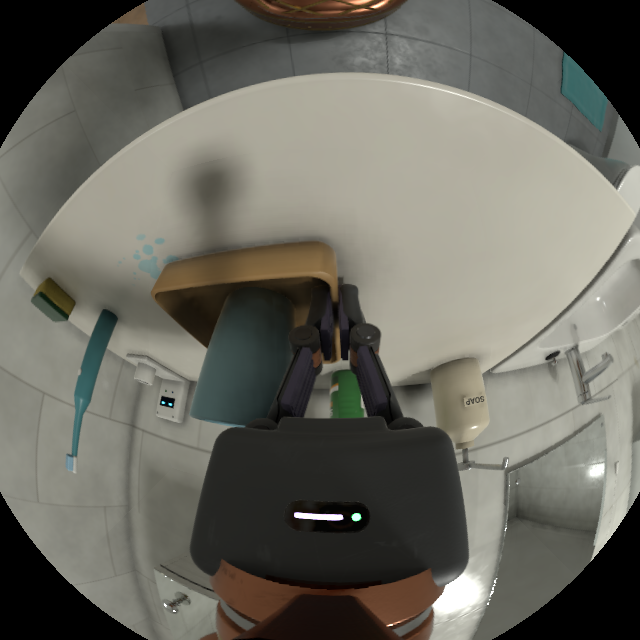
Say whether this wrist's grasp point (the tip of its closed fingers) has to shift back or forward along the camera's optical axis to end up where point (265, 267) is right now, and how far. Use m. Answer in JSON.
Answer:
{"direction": "back", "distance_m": 0.026}

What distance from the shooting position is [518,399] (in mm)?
346

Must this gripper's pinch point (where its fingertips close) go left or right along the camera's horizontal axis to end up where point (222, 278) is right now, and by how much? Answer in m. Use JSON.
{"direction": "left", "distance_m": 0.063}

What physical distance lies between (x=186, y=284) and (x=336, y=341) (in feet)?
0.377

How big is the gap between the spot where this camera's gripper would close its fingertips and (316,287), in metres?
0.020

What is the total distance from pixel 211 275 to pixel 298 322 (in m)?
0.098

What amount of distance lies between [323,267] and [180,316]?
12.6 centimetres

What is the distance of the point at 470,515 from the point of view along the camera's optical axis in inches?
9.39

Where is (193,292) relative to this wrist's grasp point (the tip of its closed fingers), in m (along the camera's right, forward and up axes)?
(-0.115, 0.024, 0.018)

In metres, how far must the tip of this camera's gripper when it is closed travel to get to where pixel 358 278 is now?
0.034

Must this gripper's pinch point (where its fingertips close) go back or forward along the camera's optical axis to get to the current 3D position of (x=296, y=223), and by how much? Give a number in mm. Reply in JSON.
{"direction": "back", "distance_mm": 23}

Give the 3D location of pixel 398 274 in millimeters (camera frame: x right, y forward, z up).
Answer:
(55, 145, 32)

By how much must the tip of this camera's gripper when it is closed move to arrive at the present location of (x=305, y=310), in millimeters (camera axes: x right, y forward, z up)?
(-22, 44, 3)

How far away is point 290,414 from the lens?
80mm

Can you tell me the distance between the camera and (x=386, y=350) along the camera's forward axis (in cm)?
25.8

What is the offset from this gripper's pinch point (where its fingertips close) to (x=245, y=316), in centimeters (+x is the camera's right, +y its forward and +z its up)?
(-5.8, 0.0, -0.2)

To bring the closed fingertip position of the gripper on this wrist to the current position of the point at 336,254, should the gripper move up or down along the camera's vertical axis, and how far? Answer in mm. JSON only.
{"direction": "up", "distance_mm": 36}

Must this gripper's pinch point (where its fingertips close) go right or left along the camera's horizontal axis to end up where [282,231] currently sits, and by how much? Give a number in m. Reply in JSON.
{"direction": "left", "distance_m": 0.031}

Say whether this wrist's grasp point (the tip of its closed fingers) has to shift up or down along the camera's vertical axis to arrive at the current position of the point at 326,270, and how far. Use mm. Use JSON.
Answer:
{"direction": "up", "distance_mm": 20}

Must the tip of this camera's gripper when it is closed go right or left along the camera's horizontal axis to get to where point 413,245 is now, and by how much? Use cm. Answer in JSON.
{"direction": "right", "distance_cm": 4.8}
